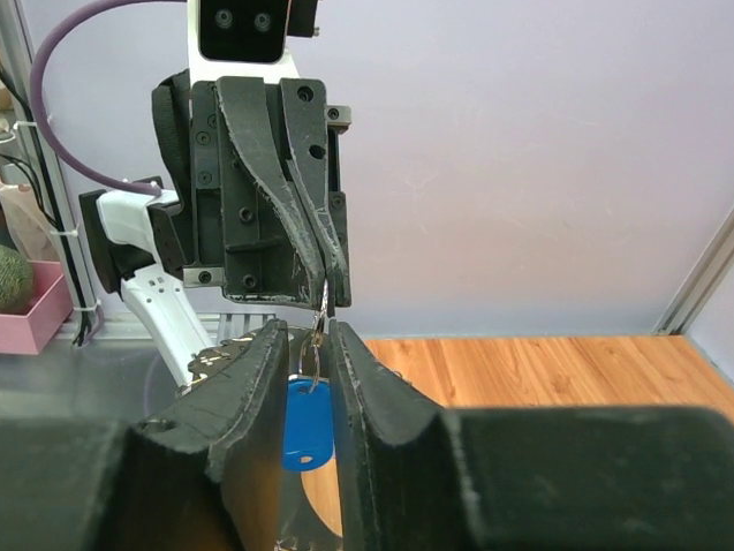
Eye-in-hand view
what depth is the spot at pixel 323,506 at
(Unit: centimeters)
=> 57.4 centimetres
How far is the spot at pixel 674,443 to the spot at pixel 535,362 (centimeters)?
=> 83.0 centimetres
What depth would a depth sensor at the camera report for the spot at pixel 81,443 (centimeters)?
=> 3.1 centimetres
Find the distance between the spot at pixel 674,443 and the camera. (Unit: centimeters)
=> 3.5 centimetres
